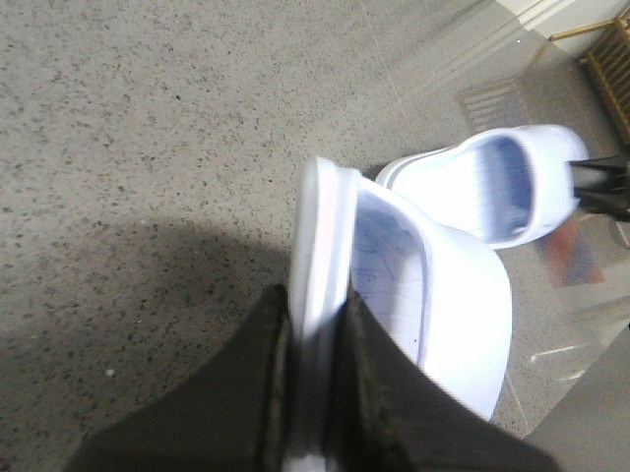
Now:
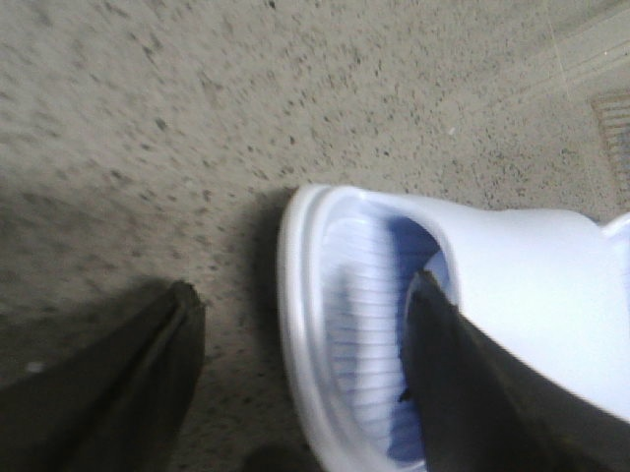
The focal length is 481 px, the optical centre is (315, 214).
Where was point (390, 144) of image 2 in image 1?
[272, 173]
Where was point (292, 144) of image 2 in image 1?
[205, 185]
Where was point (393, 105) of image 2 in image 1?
[270, 147]
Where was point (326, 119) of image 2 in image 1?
[225, 165]
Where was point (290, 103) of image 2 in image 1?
[200, 160]
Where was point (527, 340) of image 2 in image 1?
hidden
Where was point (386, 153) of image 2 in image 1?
[270, 181]
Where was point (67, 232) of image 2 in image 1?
[81, 260]
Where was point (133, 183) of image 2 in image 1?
[112, 226]
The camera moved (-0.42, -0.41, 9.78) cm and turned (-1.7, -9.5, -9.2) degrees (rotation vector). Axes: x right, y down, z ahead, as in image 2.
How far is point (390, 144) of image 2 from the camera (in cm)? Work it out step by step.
In image 1: (272, 173)
Lens distortion: small
Corrected for the turn = (272, 173) rotated by (1.7, 9.5, 9.2) degrees = (360, 159)
Disparity in x = 360 - 390 = -30 px
Pixels from centre = 360 - 315 = 45 px
Depth = (focal length * move right - pixels from centre * move ahead) / disparity = (481 * (-0.42) - 45 * 9.78) / (-30) = (-202.02 - 440.1) / (-30) = -642.12 / (-30) = 21.4 cm
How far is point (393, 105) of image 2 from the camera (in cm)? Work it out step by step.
In image 1: (270, 147)
Lens distortion: small
Corrected for the turn = (270, 147) rotated by (1.7, 9.5, 9.2) degrees = (362, 132)
Disparity in x = 362 - 393 = -31 px
Pixels from centre = 362 - 315 = 47 px
Depth = (focal length * move right - pixels from centre * move ahead) / disparity = (481 * (-0.42) - 47 * 9.78) / (-31) = (-202.02 - 459.66) / (-31) = -661.68 / (-31) = 21.3 cm
